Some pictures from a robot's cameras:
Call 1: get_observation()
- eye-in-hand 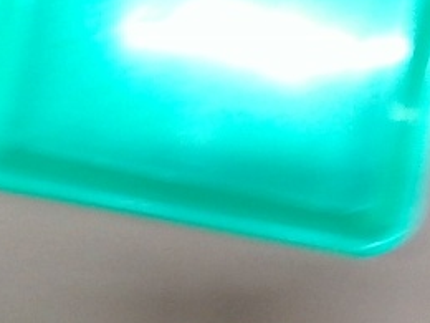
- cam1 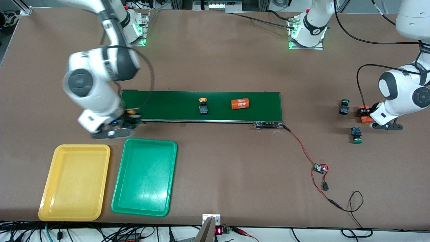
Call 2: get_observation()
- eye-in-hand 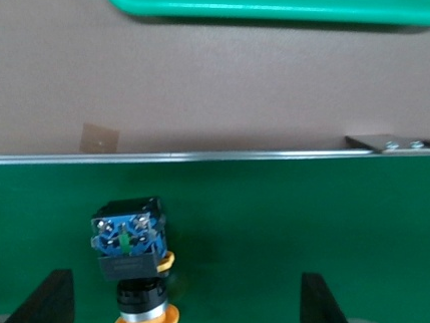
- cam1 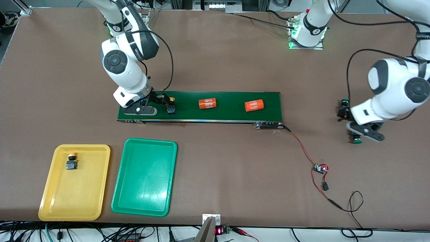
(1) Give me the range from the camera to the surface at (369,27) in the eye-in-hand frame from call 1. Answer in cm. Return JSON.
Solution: {"result_cm": 35.2}
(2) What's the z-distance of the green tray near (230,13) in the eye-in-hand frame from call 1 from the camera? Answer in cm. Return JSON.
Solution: {"result_cm": 35.6}
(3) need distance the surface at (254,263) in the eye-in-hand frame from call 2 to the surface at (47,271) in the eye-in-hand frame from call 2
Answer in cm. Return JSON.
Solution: {"result_cm": 13.2}
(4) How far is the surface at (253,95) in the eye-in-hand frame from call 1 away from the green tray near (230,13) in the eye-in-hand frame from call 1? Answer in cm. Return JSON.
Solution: {"result_cm": 4.6}
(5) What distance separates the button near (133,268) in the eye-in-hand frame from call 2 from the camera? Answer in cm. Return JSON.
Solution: {"result_cm": 21.3}
